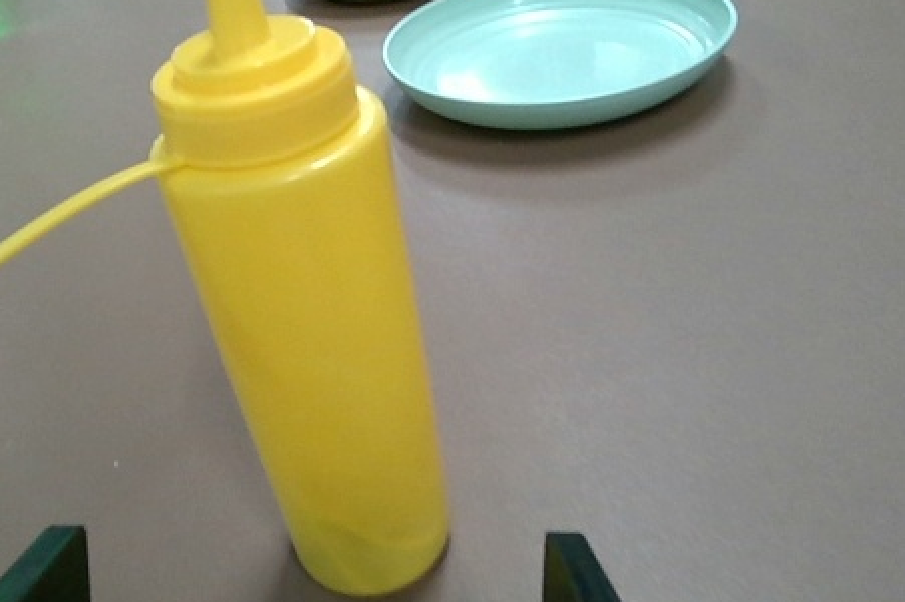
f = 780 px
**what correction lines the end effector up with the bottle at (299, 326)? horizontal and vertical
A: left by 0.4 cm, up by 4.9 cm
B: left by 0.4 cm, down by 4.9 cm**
A: left by 0.4 cm, up by 4.9 cm

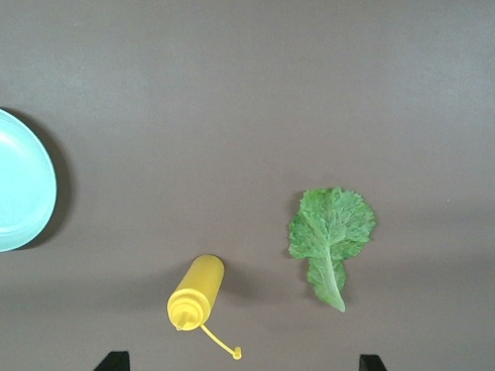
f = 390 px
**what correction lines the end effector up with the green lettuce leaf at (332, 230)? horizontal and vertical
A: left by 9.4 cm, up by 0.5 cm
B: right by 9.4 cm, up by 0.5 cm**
B: right by 9.4 cm, up by 0.5 cm

